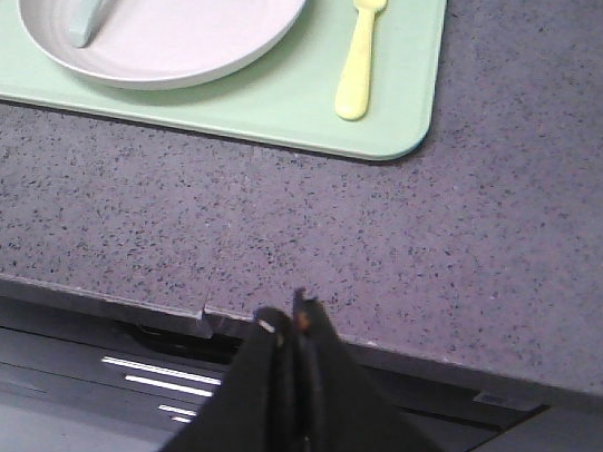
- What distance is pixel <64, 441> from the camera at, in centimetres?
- 103.7 cm
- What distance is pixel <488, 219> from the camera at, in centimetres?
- 33.8 cm
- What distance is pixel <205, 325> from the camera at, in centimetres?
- 32.1 cm
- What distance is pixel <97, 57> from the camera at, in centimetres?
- 40.4 cm
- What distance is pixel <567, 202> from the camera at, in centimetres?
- 34.3 cm
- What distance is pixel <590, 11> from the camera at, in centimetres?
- 42.3 cm
